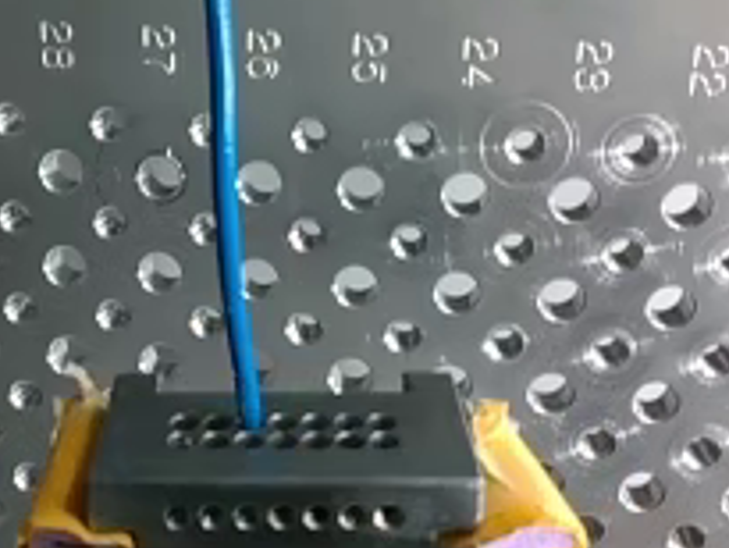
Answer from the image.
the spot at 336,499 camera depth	4 in
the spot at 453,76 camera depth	8 in
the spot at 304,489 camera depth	4 in
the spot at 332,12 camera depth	8 in
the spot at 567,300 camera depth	8 in
